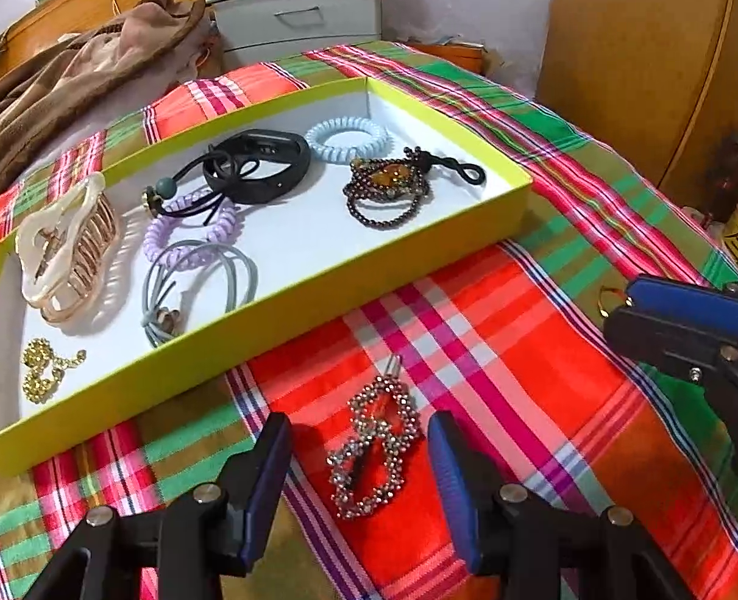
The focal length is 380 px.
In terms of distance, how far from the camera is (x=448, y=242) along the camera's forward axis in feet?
0.481

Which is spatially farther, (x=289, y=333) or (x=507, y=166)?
(x=507, y=166)

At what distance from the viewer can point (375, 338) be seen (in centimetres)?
14.3

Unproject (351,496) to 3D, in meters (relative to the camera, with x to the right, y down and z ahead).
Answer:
(-0.005, 0.062, 0.106)

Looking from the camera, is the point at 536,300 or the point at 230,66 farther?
the point at 230,66

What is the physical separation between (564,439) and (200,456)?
5.19 inches

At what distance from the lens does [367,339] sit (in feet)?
0.470

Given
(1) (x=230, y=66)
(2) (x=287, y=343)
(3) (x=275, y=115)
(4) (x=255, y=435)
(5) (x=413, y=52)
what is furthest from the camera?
(1) (x=230, y=66)

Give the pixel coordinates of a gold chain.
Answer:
(44, 369)

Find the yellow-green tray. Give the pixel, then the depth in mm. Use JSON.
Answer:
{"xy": [303, 326], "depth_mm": 138}

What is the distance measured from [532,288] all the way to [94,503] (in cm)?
20.7

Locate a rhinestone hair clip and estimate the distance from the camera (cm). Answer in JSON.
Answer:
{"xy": [376, 448], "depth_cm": 11.7}

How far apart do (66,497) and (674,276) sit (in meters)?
0.323

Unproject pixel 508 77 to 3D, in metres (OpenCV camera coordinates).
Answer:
(0.523, -0.837, 1.155)

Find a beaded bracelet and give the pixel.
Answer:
(388,192)

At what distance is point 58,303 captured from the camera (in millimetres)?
134

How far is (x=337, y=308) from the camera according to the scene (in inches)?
5.54

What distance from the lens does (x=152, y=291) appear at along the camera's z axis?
0.142m

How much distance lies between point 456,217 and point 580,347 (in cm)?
7.5

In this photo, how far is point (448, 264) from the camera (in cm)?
16.4

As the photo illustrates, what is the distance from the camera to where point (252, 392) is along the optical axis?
0.426 ft
